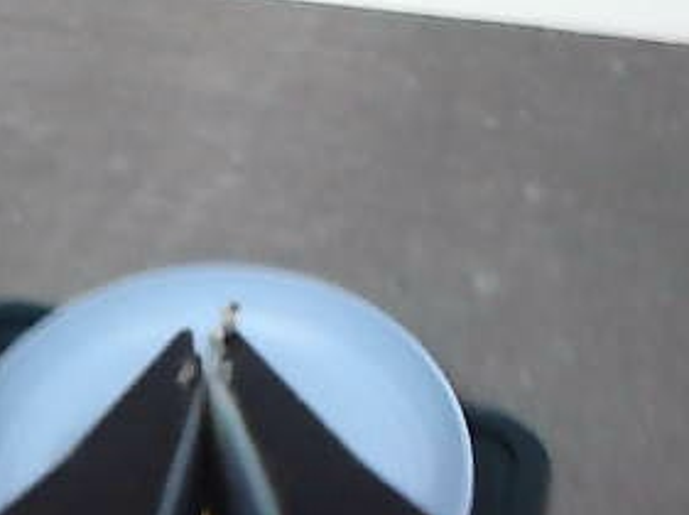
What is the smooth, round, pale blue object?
It is a plate.
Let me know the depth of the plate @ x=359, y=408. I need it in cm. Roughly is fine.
48
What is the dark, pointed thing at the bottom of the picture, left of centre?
The gripper's jaws
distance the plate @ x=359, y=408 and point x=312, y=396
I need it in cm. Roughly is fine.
2
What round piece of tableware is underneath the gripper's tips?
Plate
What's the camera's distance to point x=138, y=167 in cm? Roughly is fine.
63
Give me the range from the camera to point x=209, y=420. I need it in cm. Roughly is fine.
11
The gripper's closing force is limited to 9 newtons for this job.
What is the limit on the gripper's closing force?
9 newtons
